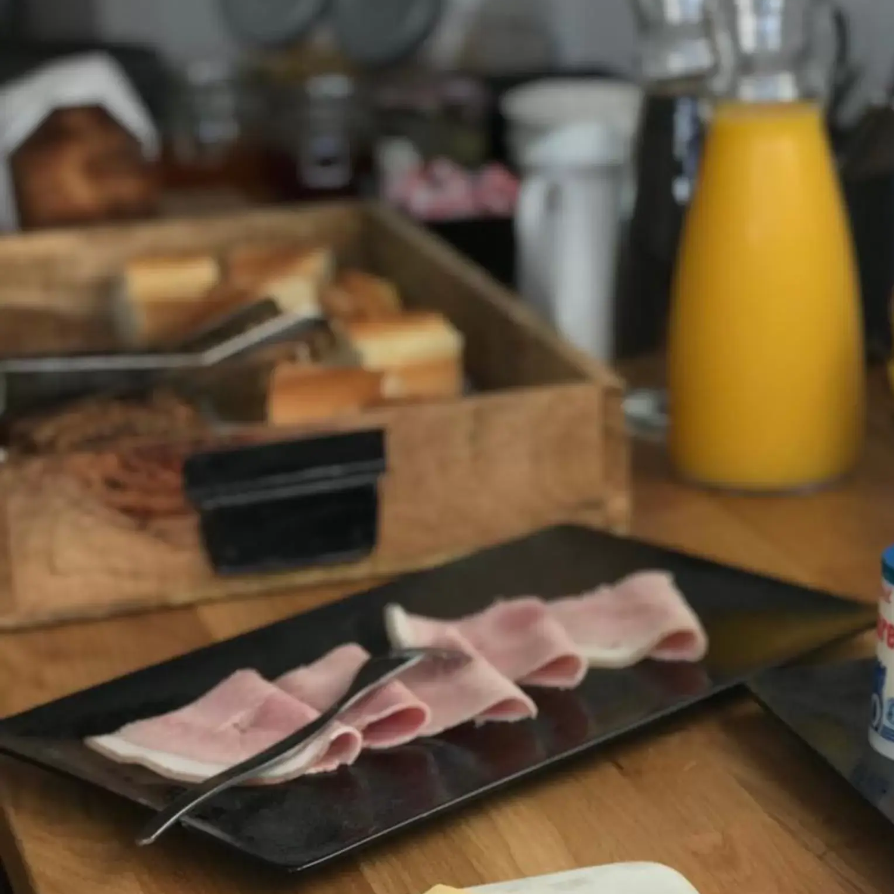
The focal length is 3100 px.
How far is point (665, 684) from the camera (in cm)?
138.1
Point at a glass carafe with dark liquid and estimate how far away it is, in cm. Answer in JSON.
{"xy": [670, 128], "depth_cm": 186.8}
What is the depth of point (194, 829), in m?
1.240
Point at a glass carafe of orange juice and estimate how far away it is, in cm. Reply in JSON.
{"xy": [767, 273], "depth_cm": 165.4}
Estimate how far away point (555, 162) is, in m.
1.886
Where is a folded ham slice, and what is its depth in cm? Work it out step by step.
Location: (230, 733)
Edge pixels: (86, 740), (353, 729)
Span in the image = sqrt((353 - 86)^2 + (740 - 729)^2) = 267 px
Real span ≈ 11.2 cm
Distance = focal length * real span / span in the image = 3100 * 11.2 / 267 = 130.0 cm
